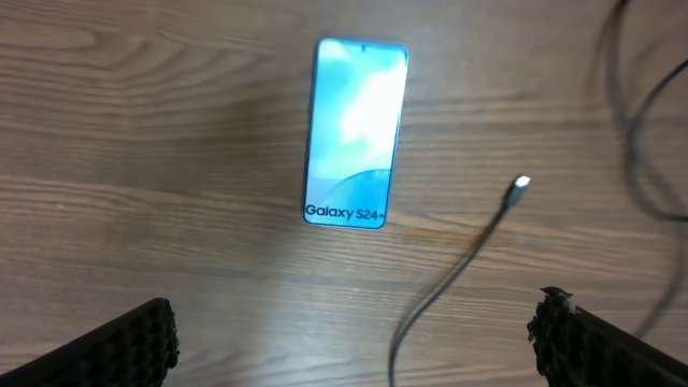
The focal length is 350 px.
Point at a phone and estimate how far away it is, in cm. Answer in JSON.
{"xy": [359, 69], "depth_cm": 28.5}
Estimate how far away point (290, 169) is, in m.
0.31
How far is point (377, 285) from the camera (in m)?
0.34
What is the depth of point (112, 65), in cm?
27.8
